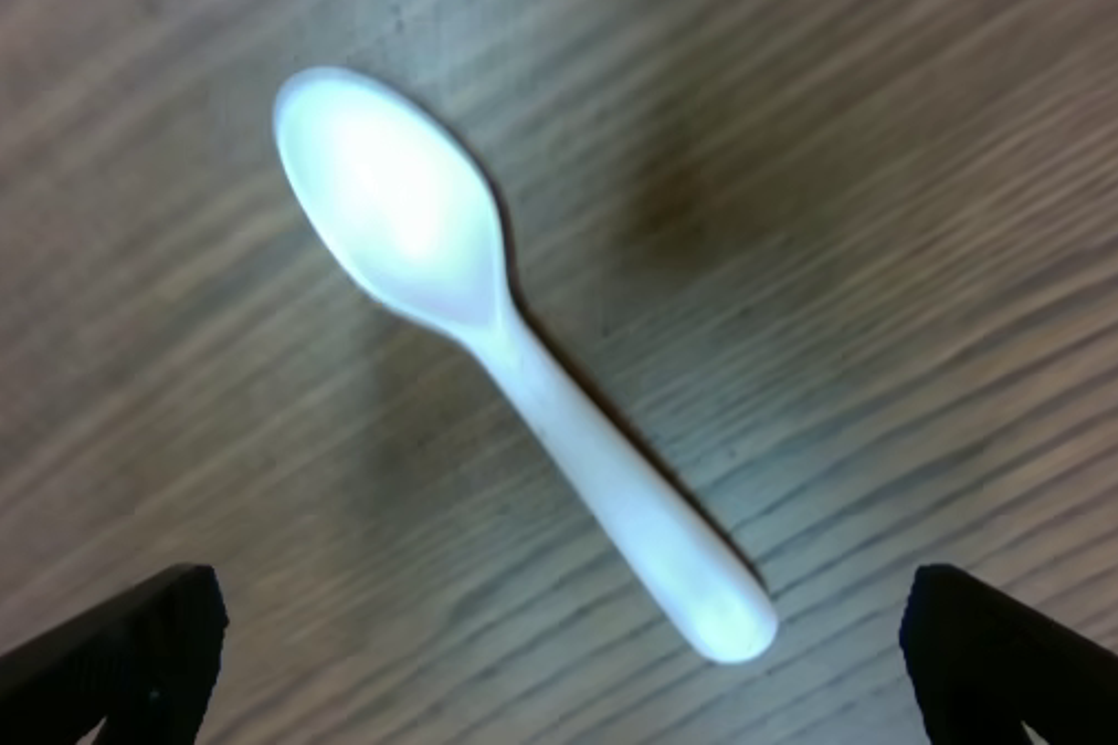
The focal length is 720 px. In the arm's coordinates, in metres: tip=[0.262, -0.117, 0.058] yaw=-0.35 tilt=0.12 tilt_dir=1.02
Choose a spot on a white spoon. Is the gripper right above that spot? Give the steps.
White spoon: pixel (518, 370)
Spot straight below the gripper: (546, 419)
Gap right in the image ~ -0.006 m
Gap up in the image ~ 0.012 m
Image right, in the arm's axes = (cos(yaw), sin(yaw)) = (cos(-0.35), sin(-0.35)) = (0.939, -0.343)
Image up, in the arm's axes = (-sin(yaw), cos(yaw)) = (0.343, 0.939)
Move = gap right * image right + gap up * image up = -0.006 * (0.939, -0.343) + 0.012 * (0.343, 0.939) = (-0.002, 0.013) m
Target = tip + move = (0.262, -0.117) + (-0.002, 0.013) = (0.260, -0.104) m
Distance to move = sqrt((-0.002)**2 + 0.013**2) = 0.013 m
Lined up (within 0.02 m)? 0.013 < 0.02, so yes
